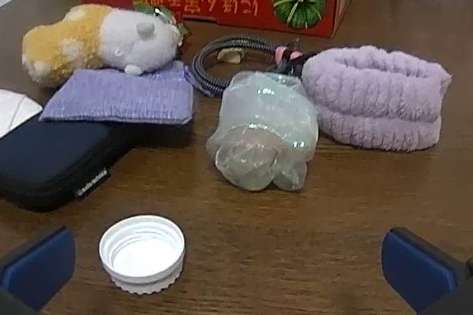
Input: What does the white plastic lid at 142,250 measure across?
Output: That'd be about 4.1 cm.
